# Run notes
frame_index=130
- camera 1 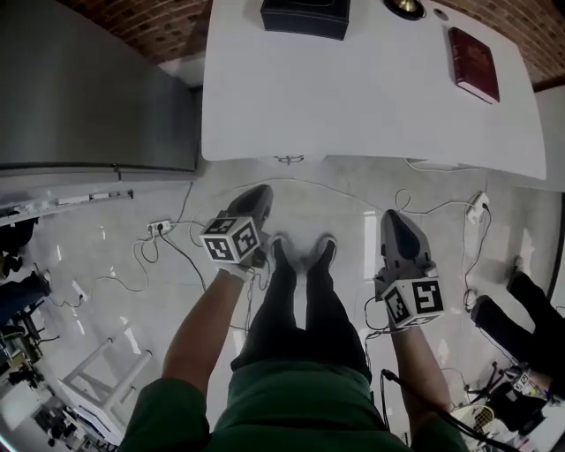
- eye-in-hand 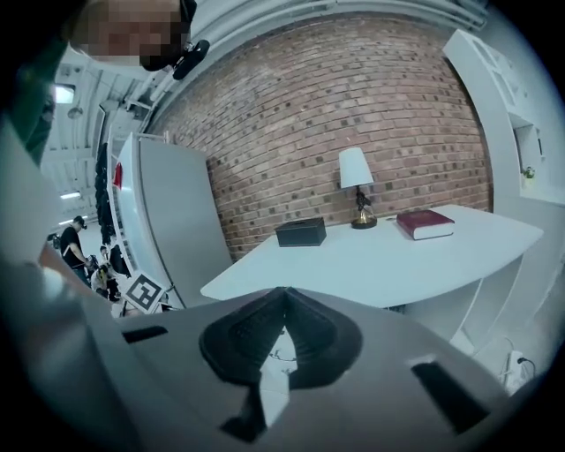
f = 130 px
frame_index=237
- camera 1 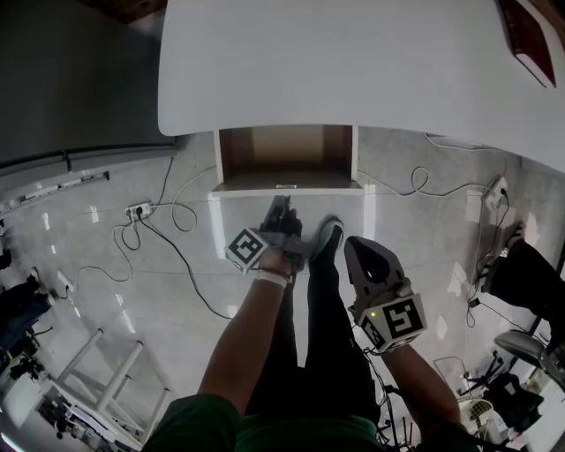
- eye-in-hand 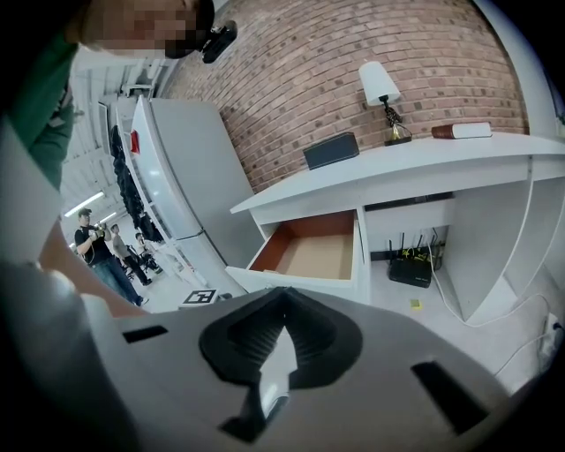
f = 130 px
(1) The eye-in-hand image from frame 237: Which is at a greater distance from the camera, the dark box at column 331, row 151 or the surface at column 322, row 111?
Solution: surface at column 322, row 111
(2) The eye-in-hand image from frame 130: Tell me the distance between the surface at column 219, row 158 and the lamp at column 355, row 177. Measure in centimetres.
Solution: 94.8
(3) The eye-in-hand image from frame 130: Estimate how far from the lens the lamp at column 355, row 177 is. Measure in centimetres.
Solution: 52.4
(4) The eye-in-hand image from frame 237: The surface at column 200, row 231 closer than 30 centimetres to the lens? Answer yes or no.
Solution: no
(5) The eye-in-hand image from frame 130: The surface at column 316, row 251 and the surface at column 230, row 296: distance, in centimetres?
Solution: 32.8
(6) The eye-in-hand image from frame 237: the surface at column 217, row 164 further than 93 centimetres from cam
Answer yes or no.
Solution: no
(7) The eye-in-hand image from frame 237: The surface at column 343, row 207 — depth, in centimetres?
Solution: 28.6
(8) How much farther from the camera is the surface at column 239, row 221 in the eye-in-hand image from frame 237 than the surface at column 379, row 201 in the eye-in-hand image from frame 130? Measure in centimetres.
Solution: 18.5
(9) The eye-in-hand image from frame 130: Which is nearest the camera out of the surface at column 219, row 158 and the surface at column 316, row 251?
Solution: surface at column 316, row 251
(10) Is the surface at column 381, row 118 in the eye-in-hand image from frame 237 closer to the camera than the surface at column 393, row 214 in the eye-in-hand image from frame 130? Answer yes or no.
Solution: yes
